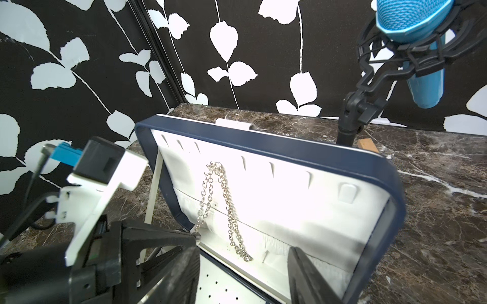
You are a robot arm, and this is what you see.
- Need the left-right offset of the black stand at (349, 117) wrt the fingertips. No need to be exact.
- That's 11 cm to the right.
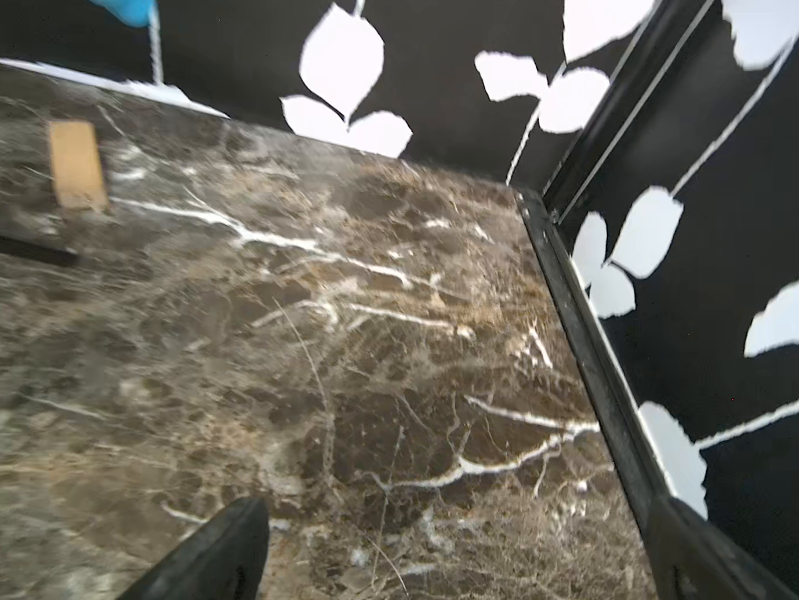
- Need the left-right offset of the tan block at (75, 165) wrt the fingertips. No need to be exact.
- That's 27 cm to the left.
